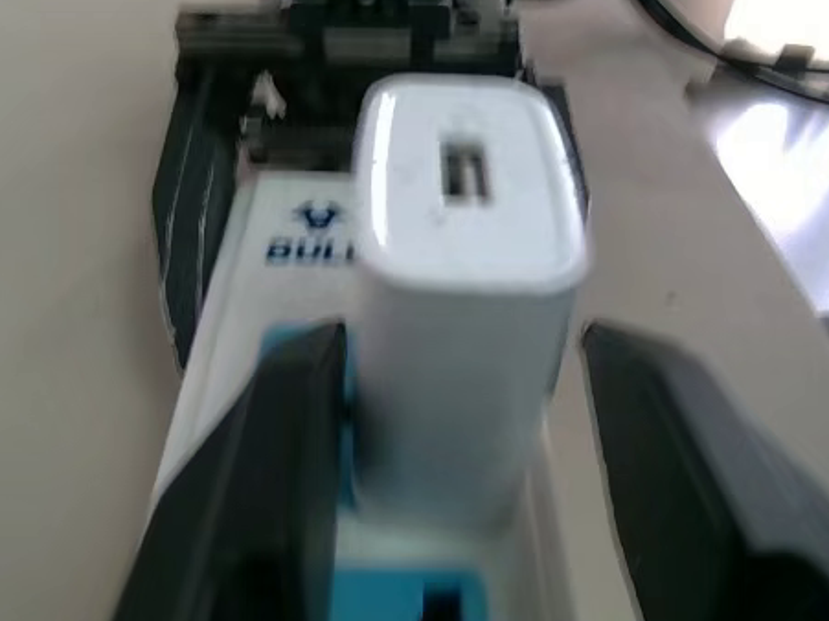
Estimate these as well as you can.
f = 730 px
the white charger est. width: 22 millimeters.
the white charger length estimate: 60 millimeters.
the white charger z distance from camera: 74 millimeters.
